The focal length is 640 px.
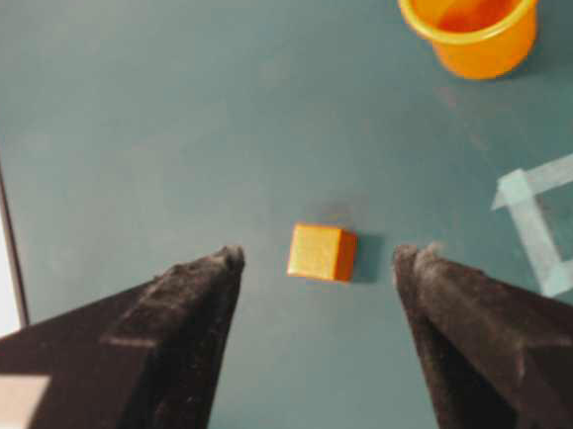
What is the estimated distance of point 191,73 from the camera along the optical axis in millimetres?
376

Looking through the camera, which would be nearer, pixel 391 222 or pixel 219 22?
pixel 391 222

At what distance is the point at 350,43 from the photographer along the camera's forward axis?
336mm

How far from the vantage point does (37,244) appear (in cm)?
41.0

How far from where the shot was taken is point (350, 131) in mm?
330

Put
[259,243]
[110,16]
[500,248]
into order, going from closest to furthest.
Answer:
[500,248]
[259,243]
[110,16]

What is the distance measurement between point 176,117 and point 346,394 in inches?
7.25

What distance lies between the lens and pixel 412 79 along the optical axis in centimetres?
31.9

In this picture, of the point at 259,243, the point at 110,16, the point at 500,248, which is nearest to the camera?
the point at 500,248

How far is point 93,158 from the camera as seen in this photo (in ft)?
1.31

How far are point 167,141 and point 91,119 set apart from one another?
61 mm

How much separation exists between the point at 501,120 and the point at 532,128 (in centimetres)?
1.5

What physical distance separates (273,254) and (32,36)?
235 millimetres

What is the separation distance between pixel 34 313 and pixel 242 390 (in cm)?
15.5

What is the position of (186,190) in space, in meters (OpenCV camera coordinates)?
(-0.057, -0.014, 0.368)

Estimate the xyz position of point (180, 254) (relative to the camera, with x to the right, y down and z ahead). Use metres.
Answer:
(-0.060, 0.023, 0.365)

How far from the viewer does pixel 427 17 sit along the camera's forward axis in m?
0.29

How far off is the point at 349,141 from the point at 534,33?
0.325 feet

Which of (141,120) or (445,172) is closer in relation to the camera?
(445,172)

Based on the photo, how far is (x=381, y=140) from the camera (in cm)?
32.2

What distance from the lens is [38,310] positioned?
404 millimetres

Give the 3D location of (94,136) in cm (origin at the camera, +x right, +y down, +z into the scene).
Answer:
(-11.9, -4.8, 40.1)

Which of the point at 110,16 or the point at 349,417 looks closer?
the point at 349,417
